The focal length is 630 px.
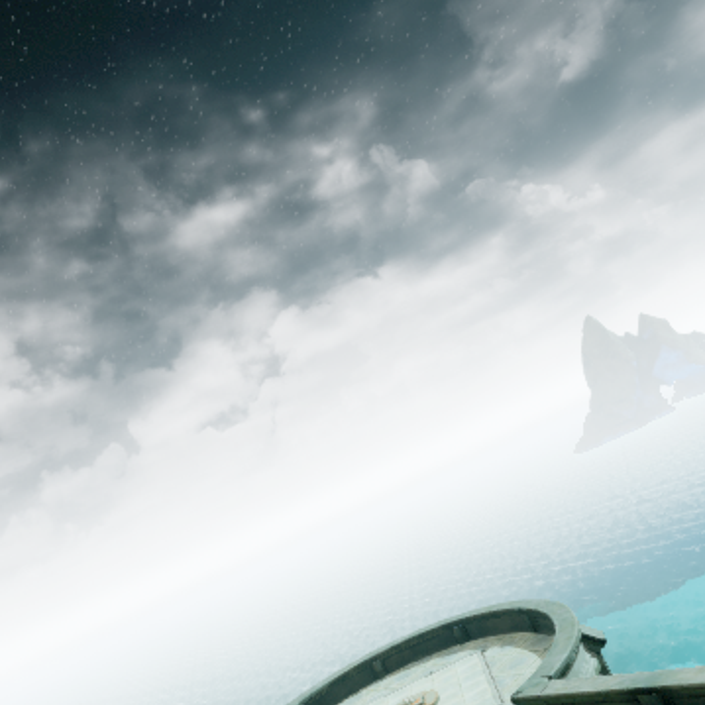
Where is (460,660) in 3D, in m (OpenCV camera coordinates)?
(3.84, 11.12, 24.36)

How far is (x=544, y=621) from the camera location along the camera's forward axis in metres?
23.2

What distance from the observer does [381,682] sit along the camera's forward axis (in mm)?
26541

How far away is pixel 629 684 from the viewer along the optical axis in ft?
49.1

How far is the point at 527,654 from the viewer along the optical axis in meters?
22.2

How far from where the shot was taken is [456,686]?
22079 millimetres

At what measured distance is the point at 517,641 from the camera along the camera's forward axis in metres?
23.9

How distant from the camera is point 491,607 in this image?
85.3 feet

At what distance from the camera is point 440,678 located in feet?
77.1

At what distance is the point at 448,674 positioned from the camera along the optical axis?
23.5 meters

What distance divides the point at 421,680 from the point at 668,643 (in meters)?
34.9

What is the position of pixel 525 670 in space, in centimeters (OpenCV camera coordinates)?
(531, 982, 2097)

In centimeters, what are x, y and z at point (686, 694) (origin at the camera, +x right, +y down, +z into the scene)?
(678, 692, 1397)
